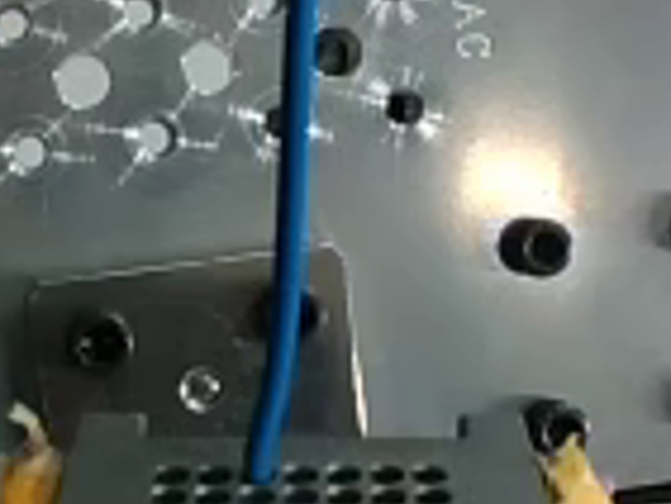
The surface at (135, 230) — depth? I need it in cm. 22.5
Distance of the surface at (183, 244) from the lens? I need it in cm. 22.7
In this picture, how far from the camera is the surface at (335, 111)? I need it in cm. 23.0
What's the range from the camera to the surface at (107, 87)? I need it in cm. 22.3
dist the surface at (107, 87) to the surface at (2, 449)? I need it in cm. 5.9
